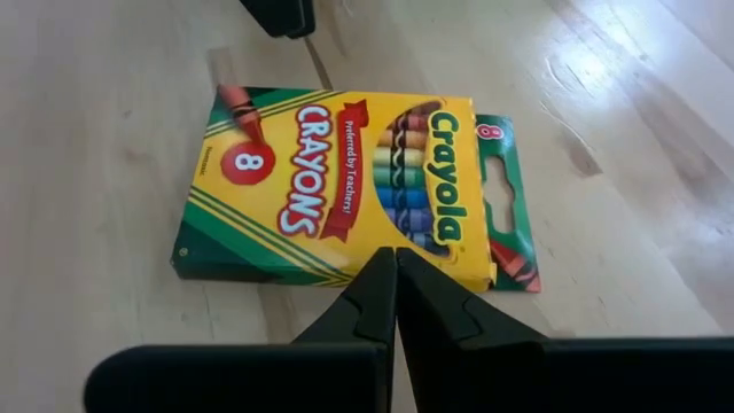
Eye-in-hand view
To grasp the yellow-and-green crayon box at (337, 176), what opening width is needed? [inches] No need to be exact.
4 in
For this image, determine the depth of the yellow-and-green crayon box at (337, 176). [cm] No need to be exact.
12 cm
